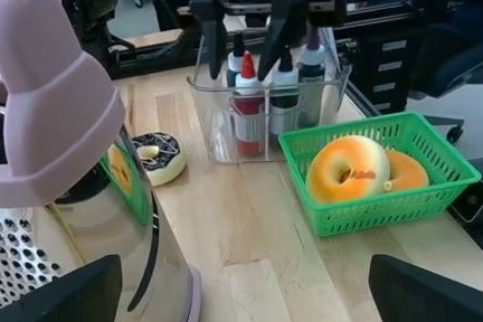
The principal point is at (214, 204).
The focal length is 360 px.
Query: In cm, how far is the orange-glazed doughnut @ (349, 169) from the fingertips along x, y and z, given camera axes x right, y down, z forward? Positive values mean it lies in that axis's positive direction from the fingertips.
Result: 11.9, -5.3, 23.6
